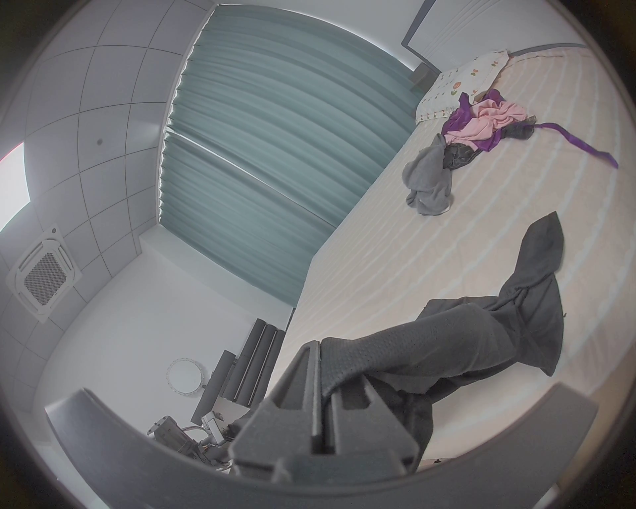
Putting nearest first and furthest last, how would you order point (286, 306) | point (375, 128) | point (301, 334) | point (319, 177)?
point (301, 334)
point (375, 128)
point (319, 177)
point (286, 306)

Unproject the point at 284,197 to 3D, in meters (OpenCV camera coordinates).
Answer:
(-0.359, -0.623, 1.785)

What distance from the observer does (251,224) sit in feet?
6.736

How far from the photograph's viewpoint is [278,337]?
239.1 centimetres

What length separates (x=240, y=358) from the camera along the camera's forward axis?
1901mm

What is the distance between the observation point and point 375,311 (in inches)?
18.08

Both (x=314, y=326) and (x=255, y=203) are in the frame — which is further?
(x=255, y=203)

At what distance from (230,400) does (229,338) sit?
89.4 cm

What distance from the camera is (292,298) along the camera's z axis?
2.773 meters

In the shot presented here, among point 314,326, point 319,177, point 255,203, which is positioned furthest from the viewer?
point 255,203

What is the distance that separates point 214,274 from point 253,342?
3.929 feet

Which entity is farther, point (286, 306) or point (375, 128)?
point (286, 306)

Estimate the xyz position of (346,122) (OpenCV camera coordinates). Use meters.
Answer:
(0.254, -1.171, 1.270)

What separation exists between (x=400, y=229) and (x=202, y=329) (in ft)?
8.956

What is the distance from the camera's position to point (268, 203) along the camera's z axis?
6.097 feet

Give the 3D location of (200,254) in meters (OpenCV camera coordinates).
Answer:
(-1.923, -0.006, 2.487)

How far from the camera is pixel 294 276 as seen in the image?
2.460 metres

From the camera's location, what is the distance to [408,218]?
0.548 m

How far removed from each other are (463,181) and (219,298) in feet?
9.577

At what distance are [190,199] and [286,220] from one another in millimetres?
1441

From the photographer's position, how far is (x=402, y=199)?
2.177ft

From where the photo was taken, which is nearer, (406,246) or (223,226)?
(406,246)

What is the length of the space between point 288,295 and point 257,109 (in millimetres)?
2527
